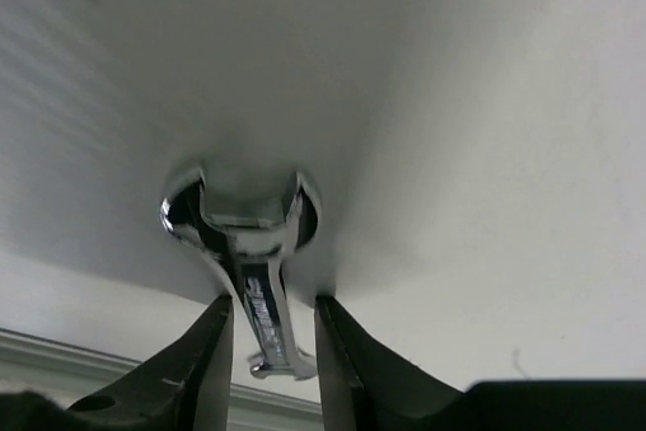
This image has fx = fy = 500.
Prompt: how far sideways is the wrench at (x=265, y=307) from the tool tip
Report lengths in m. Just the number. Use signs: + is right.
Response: -0.002

